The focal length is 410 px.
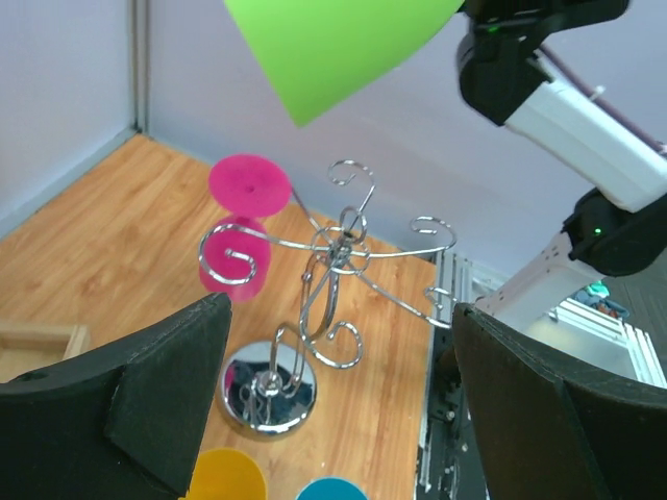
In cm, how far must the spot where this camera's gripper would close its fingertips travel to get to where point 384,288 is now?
67.0

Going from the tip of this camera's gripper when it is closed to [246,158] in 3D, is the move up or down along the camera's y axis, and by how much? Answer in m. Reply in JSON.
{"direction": "up", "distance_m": 0.110}

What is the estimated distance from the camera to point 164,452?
96mm

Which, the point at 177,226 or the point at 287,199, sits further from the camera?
the point at 177,226

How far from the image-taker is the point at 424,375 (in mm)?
712

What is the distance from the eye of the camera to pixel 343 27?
122 mm

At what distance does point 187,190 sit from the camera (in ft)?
2.63

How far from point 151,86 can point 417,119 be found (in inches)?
21.84

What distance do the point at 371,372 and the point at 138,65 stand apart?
28.99 inches

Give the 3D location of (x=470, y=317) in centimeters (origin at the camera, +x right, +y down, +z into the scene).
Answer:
(4.1, 2.0, 12.6)

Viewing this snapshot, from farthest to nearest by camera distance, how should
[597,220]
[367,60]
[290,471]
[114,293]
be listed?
[114,293] → [290,471] → [597,220] → [367,60]

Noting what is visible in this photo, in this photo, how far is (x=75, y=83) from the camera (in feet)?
2.21

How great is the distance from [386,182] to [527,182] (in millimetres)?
280

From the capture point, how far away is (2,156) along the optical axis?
0.59m

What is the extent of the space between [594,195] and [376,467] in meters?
0.46

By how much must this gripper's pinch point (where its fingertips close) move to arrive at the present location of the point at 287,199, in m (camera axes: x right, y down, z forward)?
(-0.048, -0.068, 0.226)

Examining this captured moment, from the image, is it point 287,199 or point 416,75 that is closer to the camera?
point 287,199

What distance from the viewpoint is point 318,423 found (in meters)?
0.59

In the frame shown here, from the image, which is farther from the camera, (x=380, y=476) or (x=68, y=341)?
(x=380, y=476)

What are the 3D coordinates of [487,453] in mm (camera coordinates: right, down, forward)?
(40, 54, 109)

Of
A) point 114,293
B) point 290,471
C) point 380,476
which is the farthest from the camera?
point 114,293

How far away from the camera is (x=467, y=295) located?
0.88 m

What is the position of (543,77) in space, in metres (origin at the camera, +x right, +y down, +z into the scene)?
(0.173, -0.150, 0.343)

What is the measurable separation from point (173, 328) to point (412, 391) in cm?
63.6

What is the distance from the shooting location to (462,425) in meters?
0.66

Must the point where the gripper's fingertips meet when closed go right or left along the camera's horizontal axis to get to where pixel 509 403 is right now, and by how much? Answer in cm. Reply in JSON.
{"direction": "right", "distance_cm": 4.1}

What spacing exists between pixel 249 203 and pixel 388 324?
465 millimetres
